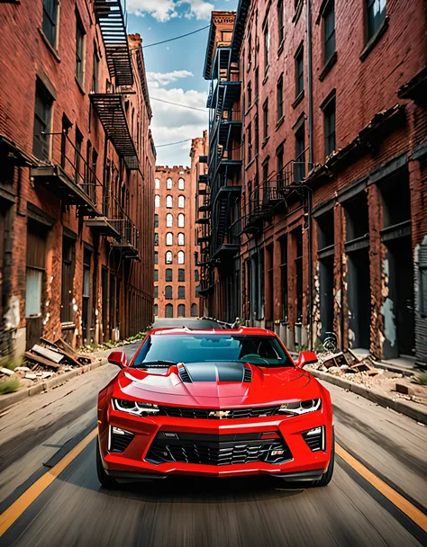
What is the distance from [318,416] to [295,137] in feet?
62.4

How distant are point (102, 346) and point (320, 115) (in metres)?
12.7

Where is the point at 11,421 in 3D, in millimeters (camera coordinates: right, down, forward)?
(-2839, 2080, 7078)

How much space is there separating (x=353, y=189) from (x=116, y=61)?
15.4 m

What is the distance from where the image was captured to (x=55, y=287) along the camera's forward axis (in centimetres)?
1512

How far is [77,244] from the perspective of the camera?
57.8 ft

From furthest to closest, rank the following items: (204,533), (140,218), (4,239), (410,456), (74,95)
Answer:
(140,218), (74,95), (4,239), (410,456), (204,533)

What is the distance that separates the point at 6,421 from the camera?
7078mm

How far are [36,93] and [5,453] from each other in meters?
11.3

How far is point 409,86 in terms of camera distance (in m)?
10.1

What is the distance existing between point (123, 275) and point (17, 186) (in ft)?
59.3

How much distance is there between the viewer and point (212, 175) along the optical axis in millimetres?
50625

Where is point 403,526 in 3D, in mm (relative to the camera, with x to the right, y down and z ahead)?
(1269, 1697, 3375)

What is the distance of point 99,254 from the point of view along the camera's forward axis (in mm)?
21359

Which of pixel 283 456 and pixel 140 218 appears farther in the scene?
pixel 140 218

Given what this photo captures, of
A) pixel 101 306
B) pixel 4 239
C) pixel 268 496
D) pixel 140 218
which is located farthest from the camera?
pixel 140 218

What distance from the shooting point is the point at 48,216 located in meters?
14.0

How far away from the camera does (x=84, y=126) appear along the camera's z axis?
18.7 m

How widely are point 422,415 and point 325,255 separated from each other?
10992mm

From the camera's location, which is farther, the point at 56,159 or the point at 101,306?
the point at 101,306

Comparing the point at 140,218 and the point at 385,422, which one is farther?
the point at 140,218

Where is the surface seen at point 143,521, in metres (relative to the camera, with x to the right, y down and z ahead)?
(-0.48, 1.70, 3.45)

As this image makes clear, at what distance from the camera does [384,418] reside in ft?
23.8
